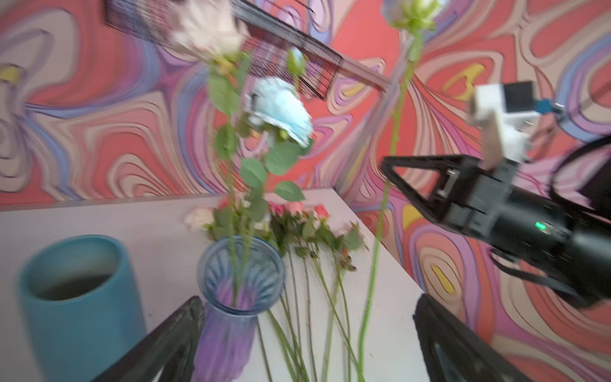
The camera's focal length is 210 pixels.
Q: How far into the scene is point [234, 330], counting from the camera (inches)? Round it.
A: It's roughly 11 inches from the lens.
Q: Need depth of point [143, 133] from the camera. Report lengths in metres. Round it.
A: 0.49 metres.
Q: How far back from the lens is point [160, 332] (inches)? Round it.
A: Estimated at 3 inches.
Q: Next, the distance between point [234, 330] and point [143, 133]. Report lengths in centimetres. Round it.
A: Close to 46 centimetres.
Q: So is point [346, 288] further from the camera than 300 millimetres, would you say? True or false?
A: true
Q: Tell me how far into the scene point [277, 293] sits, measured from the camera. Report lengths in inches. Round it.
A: Depth: 10 inches.
